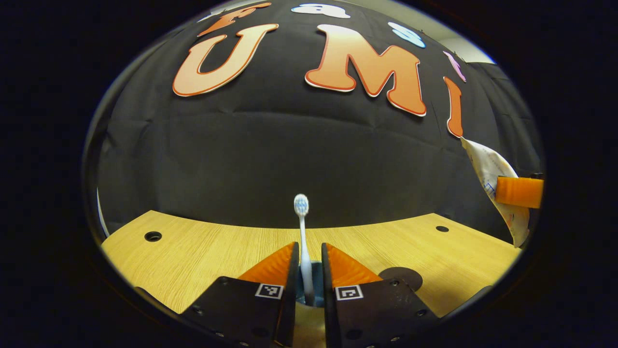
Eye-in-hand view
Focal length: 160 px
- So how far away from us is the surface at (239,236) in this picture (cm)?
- 33.6 cm, roughly.
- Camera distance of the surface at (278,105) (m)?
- 0.307 m from the camera.
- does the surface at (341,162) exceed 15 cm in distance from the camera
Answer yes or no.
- yes
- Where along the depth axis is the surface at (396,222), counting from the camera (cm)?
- The camera is 47.3 cm from the surface at (396,222).
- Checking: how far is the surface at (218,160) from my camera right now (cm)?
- Its depth is about 32.2 cm.
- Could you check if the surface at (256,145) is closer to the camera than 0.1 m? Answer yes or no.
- no
